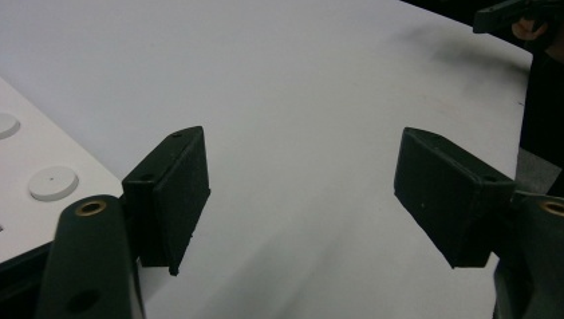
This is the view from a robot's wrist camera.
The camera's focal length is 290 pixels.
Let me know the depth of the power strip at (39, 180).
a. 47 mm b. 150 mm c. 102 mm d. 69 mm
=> c. 102 mm
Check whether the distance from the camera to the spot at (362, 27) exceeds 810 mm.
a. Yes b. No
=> b. No
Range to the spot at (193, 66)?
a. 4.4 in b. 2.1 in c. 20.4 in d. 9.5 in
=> d. 9.5 in
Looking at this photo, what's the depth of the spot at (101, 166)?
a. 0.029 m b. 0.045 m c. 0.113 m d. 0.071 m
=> c. 0.113 m
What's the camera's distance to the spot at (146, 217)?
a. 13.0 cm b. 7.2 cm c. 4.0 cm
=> b. 7.2 cm
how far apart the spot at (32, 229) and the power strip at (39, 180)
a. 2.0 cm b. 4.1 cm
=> a. 2.0 cm
